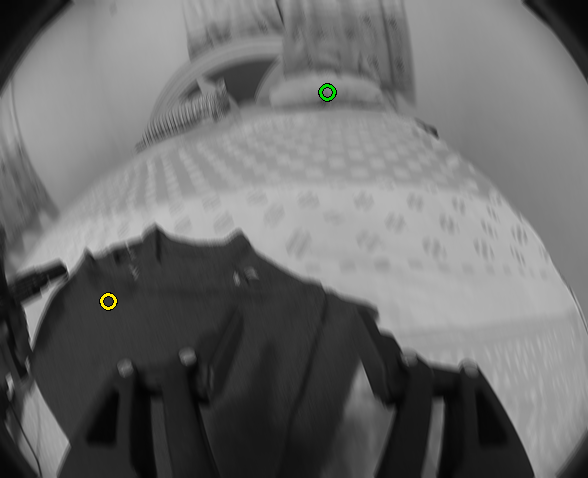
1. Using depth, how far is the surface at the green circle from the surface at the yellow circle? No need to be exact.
I get 1154 millimetres.
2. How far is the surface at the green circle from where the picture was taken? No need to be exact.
Depth: 894 millimetres.
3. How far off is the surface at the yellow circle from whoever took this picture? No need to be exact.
208 millimetres from the camera.
